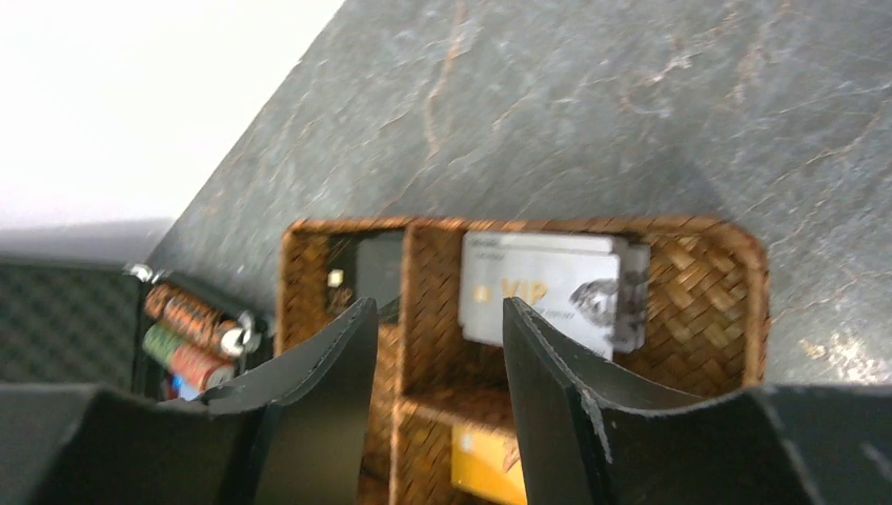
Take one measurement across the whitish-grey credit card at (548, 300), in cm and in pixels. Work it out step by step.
Actual span ≈ 8.8 cm
Endpoints: (460, 293), (615, 306)
Apparent span = √((615 − 460)² + (306 − 293)²) = 156 px
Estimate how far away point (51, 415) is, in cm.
3.2
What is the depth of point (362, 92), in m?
0.37
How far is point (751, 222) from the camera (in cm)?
21.2
